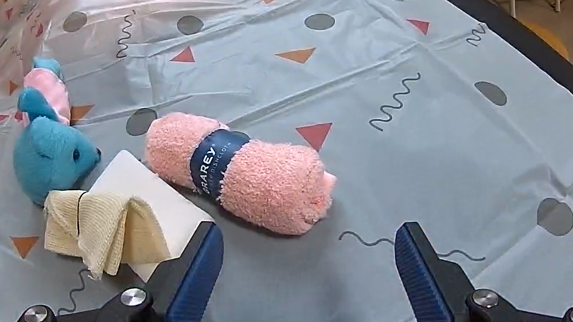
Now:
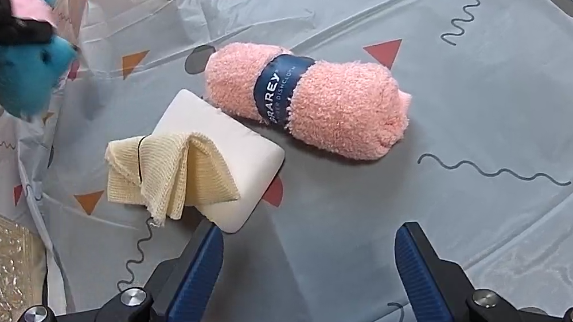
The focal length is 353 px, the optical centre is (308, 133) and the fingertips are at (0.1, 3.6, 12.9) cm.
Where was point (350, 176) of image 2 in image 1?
[274, 248]
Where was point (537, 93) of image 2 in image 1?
[457, 177]
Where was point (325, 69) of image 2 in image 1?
[258, 148]
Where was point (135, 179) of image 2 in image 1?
[72, 231]
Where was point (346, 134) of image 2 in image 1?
[273, 210]
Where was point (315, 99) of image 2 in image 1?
[247, 176]
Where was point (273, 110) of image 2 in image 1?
[207, 181]
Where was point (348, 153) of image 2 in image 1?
[274, 227]
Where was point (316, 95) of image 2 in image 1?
[248, 172]
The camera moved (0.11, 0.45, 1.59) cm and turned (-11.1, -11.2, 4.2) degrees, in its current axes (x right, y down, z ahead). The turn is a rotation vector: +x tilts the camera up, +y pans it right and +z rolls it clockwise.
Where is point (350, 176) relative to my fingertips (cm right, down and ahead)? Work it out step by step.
Same point in image 1: (274, 248)
Lens distortion: small
With the camera's turn undone = (274, 248) rotated by (11.1, 11.2, -4.2) degrees = (349, 176)
Disparity in x = 349 - 350 = -1 px, too small to triangulate
Depth by eye ≈ 19.7 cm
Right of the camera = (x - centre x) · depth / focal length = (350 - 308) · 19.7 / 353 = 2.3 cm
Down from the camera = (y - centre y) · depth / focal length = (176 - 133) · 19.7 / 353 = 2.4 cm
Offset = (right, down, depth) - fingertips = (2.3, 2.4, 19.7) - (0.1, 3.6, 12.9) = (2.2, -1.2, 6.8) cm
Between the fingers? no
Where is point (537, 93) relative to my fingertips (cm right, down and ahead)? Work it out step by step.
Same point in image 1: (457, 177)
Lens distortion: too large to triangulate
Depth by eye ≈ 18.3 cm
Right of the camera ≈ 14.1 cm
Down from the camera ≈ -2.5 cm
Offset = (right, down, depth) - fingertips = (14.1, -2.5, 18.3) - (0.1, 3.6, 12.9) = (14.0, -6.1, 5.4) cm
Between the fingers? no
